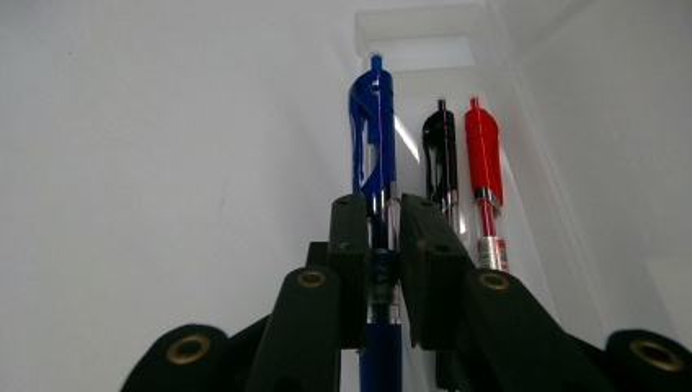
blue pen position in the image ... 374,139
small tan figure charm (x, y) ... not in frame
